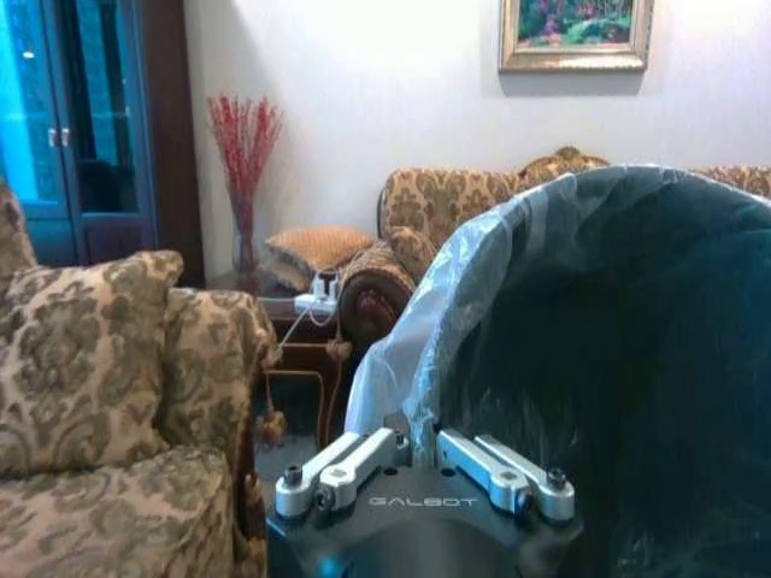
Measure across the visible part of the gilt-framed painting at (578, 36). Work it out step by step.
Actual span ≈ 79.7 cm
Edge pixels: (501, 36), (648, 36)
Span in the image = 648 − 501 = 147 px
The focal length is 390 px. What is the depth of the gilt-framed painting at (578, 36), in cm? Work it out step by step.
Depth = focal length × actual span ÷ span in the image = 390 × 79.7 ÷ 147 = 211.4 cm
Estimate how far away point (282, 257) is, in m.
1.902
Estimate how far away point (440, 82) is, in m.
2.201
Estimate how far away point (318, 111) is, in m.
2.256
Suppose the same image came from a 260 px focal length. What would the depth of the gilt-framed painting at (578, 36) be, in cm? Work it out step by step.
Depth = focal length × actual span ÷ span in the image = 260 × 79.7 ÷ 147 = 141.0 cm
